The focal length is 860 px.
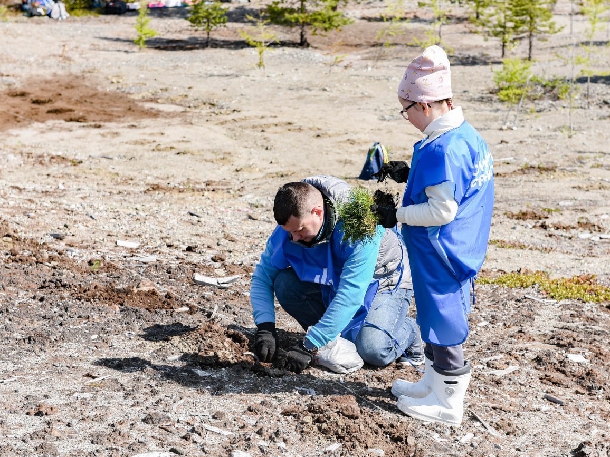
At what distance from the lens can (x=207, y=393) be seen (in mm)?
4242

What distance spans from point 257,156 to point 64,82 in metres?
6.33

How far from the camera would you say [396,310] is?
15.2 ft

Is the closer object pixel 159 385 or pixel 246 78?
pixel 159 385

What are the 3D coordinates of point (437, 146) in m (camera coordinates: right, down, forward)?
(0.57, -0.35, 3.69)

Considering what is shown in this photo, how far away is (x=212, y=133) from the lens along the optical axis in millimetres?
12556

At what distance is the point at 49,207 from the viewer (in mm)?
8179

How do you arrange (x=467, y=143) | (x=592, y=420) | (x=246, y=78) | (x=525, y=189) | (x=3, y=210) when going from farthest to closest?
(x=246, y=78) → (x=525, y=189) → (x=3, y=210) → (x=592, y=420) → (x=467, y=143)

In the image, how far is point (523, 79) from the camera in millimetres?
14092

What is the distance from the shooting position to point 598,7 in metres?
15.2

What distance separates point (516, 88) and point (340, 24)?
24.9 ft

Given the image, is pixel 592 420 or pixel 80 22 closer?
pixel 592 420

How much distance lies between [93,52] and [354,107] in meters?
7.65

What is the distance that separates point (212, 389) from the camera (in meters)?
4.30

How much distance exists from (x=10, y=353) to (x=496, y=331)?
3061mm

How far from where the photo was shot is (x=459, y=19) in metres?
25.1

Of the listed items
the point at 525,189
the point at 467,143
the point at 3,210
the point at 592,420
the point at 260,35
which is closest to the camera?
the point at 467,143

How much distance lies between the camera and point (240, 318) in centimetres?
547

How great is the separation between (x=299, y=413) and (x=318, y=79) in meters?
13.5

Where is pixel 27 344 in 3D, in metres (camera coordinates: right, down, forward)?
(-1.54, 0.65, 4.83)

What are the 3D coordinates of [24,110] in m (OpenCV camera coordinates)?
(-4.37, -1.84, 13.53)

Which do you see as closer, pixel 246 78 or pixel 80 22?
pixel 246 78

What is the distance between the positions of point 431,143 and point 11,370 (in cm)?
247
